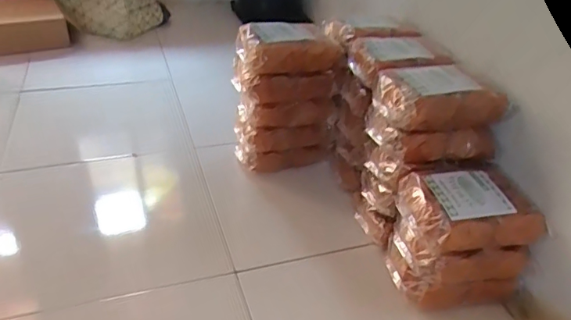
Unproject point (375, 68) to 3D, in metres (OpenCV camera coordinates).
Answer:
(0.151, -0.155, 0.825)

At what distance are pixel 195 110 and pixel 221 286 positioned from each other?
101.3 centimetres

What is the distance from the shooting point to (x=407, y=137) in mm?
737

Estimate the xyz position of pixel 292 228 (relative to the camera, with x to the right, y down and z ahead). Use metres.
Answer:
(0.015, 0.159, 1.139)

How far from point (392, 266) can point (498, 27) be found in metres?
0.765

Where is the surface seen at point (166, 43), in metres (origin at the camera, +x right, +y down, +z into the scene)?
(-0.473, -0.466, 1.953)

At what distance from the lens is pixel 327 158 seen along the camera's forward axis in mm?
1068

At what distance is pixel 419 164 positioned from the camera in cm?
76.5

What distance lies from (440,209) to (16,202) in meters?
1.095

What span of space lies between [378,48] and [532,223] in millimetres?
404

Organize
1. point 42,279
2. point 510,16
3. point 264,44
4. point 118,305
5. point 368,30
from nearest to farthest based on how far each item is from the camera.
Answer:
point 118,305 → point 264,44 → point 368,30 → point 510,16 → point 42,279

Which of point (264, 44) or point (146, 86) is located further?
point (146, 86)

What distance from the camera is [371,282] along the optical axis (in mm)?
772

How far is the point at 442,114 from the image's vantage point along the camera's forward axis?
2.346 feet

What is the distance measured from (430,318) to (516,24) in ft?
2.744

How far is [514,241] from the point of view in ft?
2.227

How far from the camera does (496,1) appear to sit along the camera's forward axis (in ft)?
3.970

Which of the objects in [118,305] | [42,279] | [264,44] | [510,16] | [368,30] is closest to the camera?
[118,305]

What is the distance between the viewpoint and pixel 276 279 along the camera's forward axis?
30.89 inches

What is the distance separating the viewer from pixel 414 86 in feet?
2.436

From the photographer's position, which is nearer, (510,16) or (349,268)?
(349,268)

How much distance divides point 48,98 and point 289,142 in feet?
2.722
